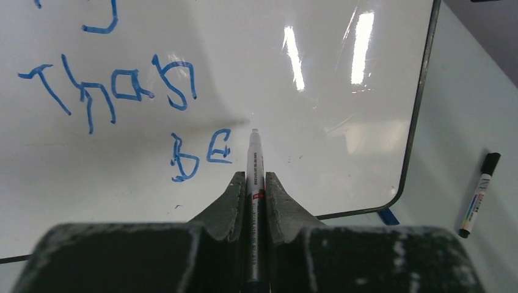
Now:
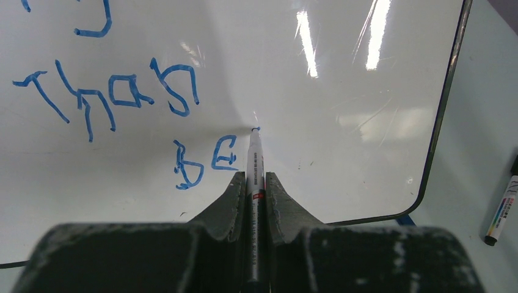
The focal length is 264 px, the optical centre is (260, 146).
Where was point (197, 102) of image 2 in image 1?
[195, 97]
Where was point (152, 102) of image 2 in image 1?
[152, 96]
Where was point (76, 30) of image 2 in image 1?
[84, 26]
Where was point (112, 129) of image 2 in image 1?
[113, 122]
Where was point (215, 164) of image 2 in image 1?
[210, 157]
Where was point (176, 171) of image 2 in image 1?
[173, 163]
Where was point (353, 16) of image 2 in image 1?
[338, 22]
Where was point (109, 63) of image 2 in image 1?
[113, 58]
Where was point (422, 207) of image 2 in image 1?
[402, 202]
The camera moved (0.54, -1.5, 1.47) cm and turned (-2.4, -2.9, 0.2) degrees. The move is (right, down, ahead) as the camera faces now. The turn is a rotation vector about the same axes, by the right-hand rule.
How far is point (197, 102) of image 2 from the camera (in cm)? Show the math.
Match in image 1: (195, 97)
Lens distortion: small
Corrected for the turn = (195, 97) rotated by (2.4, 2.9, -0.2) degrees = (208, 86)
Disparity in y = 86 − 102 = -16 px
Pixels from centre = 86 − 146 = -60 px
Depth = (focal length × move down − pixels from centre × move ahead) ÷ disparity = (264 × (-1.5) − (-60) × 1.47) ÷ (-16) = (-396 − (-88.2)) ÷ (-16) = -307.8 ÷ (-16) = 19.2 cm
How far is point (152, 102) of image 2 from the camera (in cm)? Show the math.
Match in image 1: (152, 96)
Lens distortion: small
Corrected for the turn = (152, 96) rotated by (2.4, 2.9, -0.2) degrees = (166, 86)
Disparity in y = 86 − 102 = -16 px
Pixels from centre = 86 − 146 = -60 px
Depth = (focal length × move down − pixels from centre × move ahead) ÷ disparity = (264 × (-1.5) − (-60) × 1.47) ÷ (-16) = (-396 − (-88.2)) ÷ (-16) = -307.8 ÷ (-16) = 19.2 cm
